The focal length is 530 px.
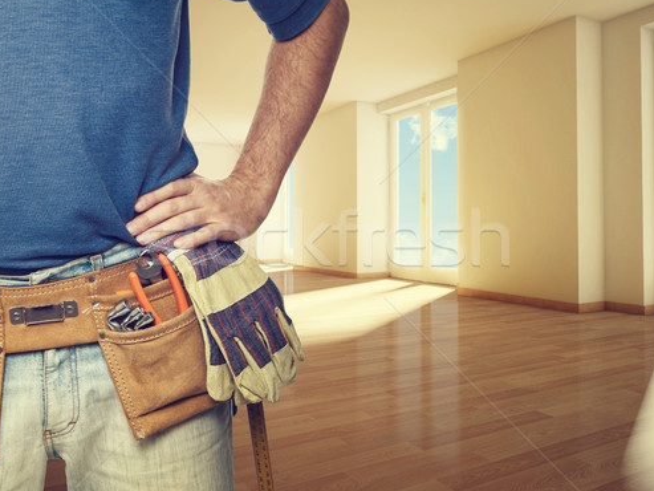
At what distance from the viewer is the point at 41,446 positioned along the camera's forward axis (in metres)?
0.49

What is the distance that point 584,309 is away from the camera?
4.93 metres

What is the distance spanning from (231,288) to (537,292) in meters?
5.24

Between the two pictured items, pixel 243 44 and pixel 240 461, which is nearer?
pixel 240 461

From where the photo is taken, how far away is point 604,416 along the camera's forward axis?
2.19 metres

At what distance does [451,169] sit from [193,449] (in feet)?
22.5

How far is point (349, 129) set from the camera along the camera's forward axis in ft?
26.9

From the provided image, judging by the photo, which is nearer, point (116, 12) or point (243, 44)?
point (116, 12)

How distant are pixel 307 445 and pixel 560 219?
4.02 m

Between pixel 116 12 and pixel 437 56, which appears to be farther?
pixel 437 56

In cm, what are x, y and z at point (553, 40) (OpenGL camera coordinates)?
(216, 195, -505)

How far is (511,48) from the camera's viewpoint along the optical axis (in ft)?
18.0

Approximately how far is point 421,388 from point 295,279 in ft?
18.6

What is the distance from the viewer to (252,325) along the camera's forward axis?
570 millimetres

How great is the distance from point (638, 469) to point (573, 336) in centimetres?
220

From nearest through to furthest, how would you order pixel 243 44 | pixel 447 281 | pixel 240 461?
1. pixel 240 461
2. pixel 243 44
3. pixel 447 281

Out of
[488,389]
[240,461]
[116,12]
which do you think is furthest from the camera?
[488,389]

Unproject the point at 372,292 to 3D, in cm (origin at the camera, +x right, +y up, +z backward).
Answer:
(54, -56, -636)

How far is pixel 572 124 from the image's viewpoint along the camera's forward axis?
4.92 meters

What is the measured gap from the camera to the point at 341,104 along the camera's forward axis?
27.2ft

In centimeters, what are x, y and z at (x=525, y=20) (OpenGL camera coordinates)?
(187, 211, -498)

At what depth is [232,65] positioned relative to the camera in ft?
20.7

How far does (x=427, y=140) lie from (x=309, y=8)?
279 inches
